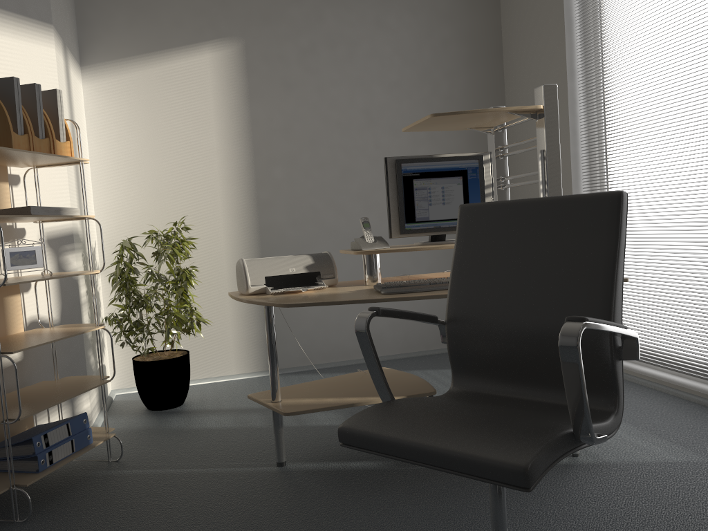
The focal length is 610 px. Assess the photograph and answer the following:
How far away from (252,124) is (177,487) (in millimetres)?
2552

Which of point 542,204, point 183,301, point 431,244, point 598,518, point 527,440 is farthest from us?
point 183,301

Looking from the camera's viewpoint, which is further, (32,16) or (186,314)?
(186,314)

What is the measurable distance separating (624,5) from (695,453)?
2.47m

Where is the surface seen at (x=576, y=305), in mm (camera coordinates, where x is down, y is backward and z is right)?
(101, -1561, 566)

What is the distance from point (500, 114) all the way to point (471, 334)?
138 cm

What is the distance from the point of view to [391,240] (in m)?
4.51

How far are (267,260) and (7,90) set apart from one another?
48.1 inches

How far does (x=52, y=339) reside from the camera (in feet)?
8.05

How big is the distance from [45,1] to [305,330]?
99.3 inches

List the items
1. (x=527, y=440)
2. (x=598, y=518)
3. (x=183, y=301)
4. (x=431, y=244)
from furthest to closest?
(x=183, y=301)
(x=431, y=244)
(x=598, y=518)
(x=527, y=440)

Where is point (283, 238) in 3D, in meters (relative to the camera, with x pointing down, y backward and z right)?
(-0.19, -4.31, -0.49)

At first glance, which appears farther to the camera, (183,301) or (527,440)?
(183,301)

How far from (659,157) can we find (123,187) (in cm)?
329

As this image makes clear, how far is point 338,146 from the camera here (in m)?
4.38

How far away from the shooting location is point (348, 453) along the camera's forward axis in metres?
2.71

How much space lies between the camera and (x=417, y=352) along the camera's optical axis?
4.59m

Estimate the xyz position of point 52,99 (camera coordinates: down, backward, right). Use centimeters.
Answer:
(-71, -263, -130)

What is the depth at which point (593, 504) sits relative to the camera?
209 centimetres

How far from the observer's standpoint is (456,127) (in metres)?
3.07

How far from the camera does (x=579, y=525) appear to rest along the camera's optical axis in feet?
6.42

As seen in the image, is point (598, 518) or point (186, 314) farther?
point (186, 314)

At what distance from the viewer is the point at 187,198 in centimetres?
413
